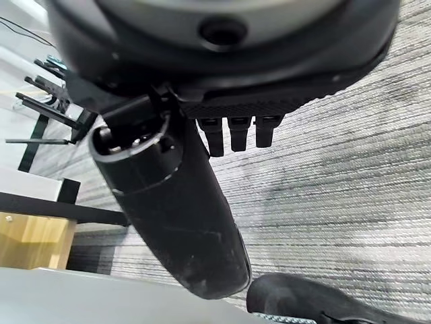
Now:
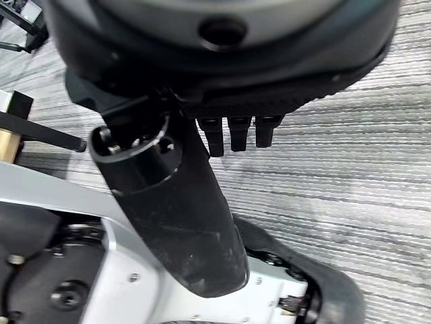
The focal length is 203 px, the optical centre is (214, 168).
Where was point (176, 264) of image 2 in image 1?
on the gripper
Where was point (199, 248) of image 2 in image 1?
on the gripper
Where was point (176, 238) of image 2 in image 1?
on the gripper
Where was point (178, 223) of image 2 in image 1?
on the gripper
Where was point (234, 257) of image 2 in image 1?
on the gripper
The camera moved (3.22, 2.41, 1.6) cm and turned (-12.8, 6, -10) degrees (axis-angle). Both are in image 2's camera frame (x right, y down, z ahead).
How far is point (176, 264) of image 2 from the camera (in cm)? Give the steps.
Same point in image 1: it moves with the camera, so can't triangulate
Depth ~ 8.7 cm
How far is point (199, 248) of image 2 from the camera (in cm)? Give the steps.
Same point in image 1: it moves with the camera, so can't triangulate
Depth ~ 8.5 cm
